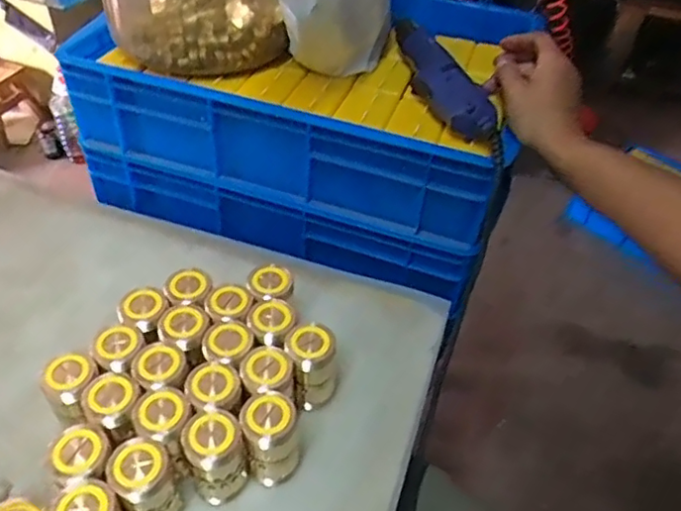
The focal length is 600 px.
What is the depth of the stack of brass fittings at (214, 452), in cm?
43.9
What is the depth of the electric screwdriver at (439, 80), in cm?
61.7
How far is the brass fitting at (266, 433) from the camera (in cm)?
45.3
